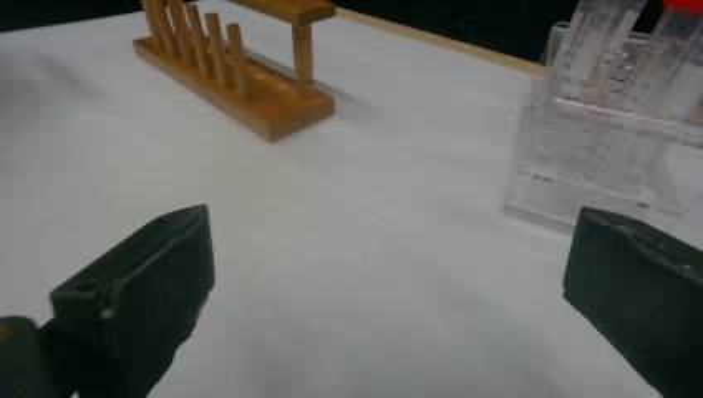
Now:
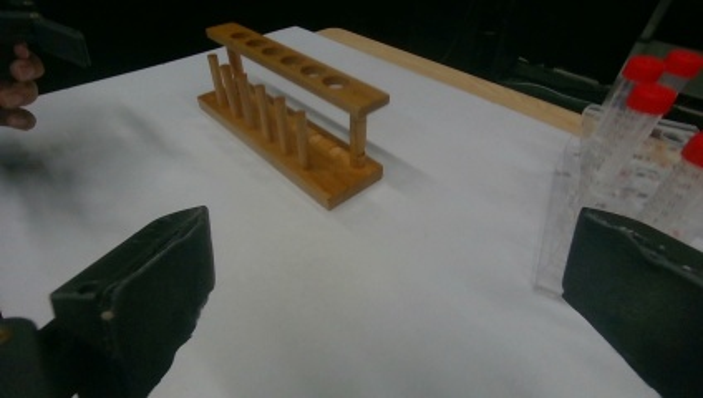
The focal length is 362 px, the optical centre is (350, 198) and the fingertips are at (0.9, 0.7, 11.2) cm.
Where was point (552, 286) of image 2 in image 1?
[522, 205]
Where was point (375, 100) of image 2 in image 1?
[318, 7]
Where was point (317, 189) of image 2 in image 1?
[257, 119]
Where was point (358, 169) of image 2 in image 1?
[306, 101]
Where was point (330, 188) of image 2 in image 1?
[272, 117]
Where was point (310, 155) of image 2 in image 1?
[252, 87]
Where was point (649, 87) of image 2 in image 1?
out of view
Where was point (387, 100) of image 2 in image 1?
[332, 12]
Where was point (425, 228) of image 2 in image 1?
[380, 157]
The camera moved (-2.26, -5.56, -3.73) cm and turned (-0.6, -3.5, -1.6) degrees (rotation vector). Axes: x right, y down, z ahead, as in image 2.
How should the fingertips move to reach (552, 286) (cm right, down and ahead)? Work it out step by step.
In image 1: (522, 205)
Lens distortion: small
Without the rotation = (522, 205) rotated by (0.6, 3.5, 1.6) degrees = (550, 207)
Disparity in y = 207 - 286 = -79 px
Pixels from centre = 207 - 198 = 9 px
Depth = (focal length · move down - pixels from centre · move ahead) / disparity = (362 · (-5.56) - 9 · (-3.73)) / (-79) = (-2012.72 - (-33.57)) / (-79) = -1979.15 / (-79) = 25.1 cm
Right of the camera = (x - centre x) · depth / focal length = (552 - 350) · 25.1 / 362 = 14.0 cm
Down from the camera = (y - centre y) · depth / focal length = (286 - 198) · 25.1 / 362 = 6.1 cm
Offset = (right, down, depth) - fingertips = (14.0, 6.1, 25.1) - (0.9, 0.7, 11.2) = (13.1, 5.4, 13.9) cm
Between the fingers? no
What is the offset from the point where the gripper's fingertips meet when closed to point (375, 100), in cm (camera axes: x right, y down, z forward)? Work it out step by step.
In image 1: (318, 7)
Lens distortion: small
Without the rotation = (318, 7) rotated by (0.6, 3.5, 1.6) degrees = (345, 2)
Disparity in y = 2 - 100 = -98 px
Pixels from centre = 2 - 198 = -196 px
Depth = (focal length · move down - pixels from centre · move ahead) / disparity = (362 · (-5.56) - (-196) · (-3.73)) / (-98) = (-2012.72 - 731.08) / (-98) = -2743.8 / (-98) = 28.0 cm
Right of the camera = (x - centre x) · depth / focal length = (375 - 350) · 28.0 / 362 = 1.9 cm
Down from the camera = (y - centre y) · depth / focal length = (100 - 198) · 28.0 / 362 = -7.6 cm
Offset = (right, down, depth) - fingertips = (1.9, -7.6, 28.0) - (0.9, 0.7, 11.2) = (1.0, -8.3, 16.8) cm
Between the fingers? no
